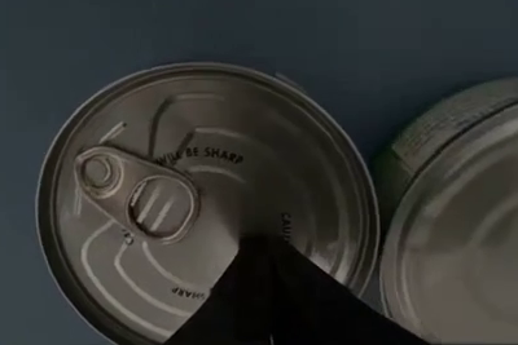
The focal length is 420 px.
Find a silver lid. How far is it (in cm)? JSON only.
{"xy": [201, 158], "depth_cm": 10.4}
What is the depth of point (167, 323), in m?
0.115
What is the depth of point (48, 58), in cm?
12.3
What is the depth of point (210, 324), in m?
0.061
